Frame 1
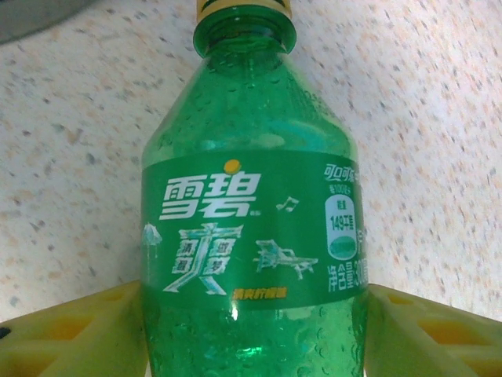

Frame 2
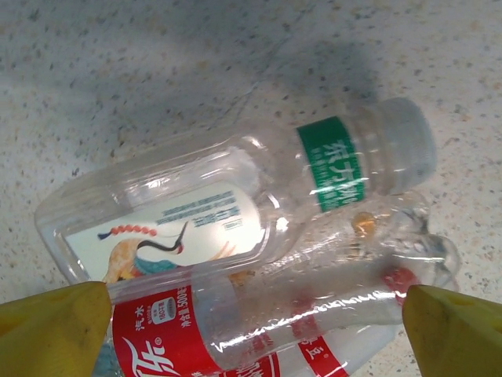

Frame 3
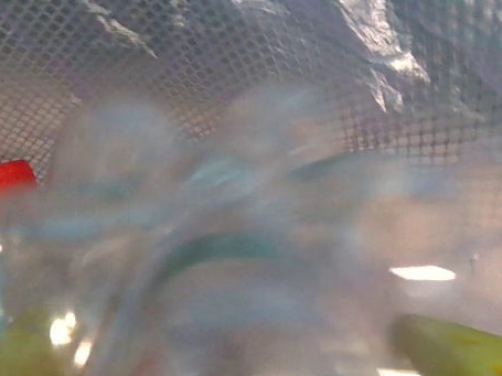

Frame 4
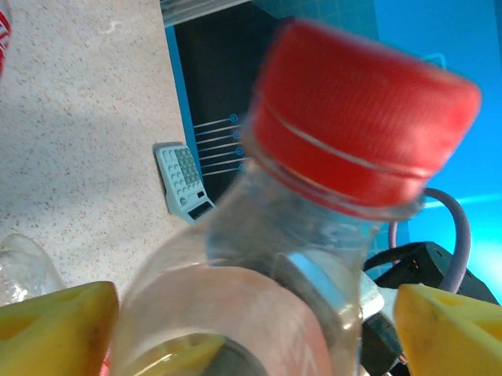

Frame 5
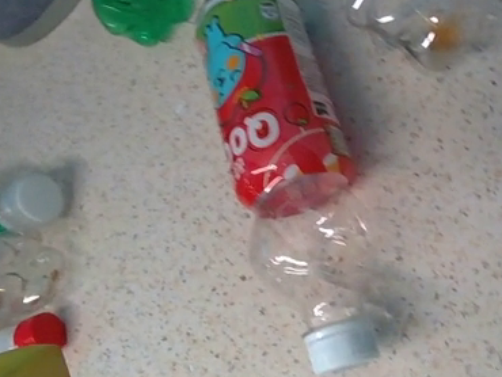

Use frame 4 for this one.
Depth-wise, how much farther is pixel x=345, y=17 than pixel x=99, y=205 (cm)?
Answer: 22.6 cm
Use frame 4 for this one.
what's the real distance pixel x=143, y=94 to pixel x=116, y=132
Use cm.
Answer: 11.7 cm
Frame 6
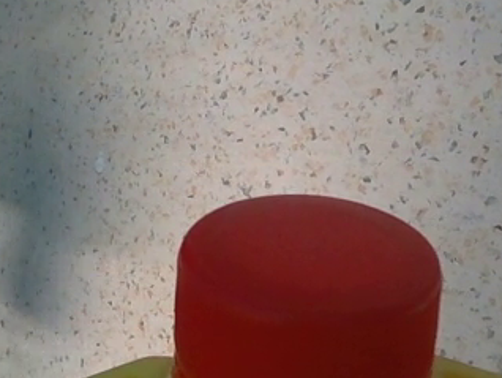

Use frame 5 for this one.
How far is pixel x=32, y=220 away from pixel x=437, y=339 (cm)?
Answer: 30.4 cm
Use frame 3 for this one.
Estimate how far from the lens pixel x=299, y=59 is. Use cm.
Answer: 11.2 cm
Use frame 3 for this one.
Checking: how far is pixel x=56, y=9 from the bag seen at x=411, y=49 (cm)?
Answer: 8.9 cm
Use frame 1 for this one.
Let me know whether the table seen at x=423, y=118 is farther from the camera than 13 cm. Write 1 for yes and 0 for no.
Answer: 1
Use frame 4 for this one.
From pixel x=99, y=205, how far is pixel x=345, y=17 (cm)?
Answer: 55.6 cm
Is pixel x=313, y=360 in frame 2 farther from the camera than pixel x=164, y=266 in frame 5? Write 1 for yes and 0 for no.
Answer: 0
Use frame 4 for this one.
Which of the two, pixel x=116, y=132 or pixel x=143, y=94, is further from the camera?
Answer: pixel x=143, y=94
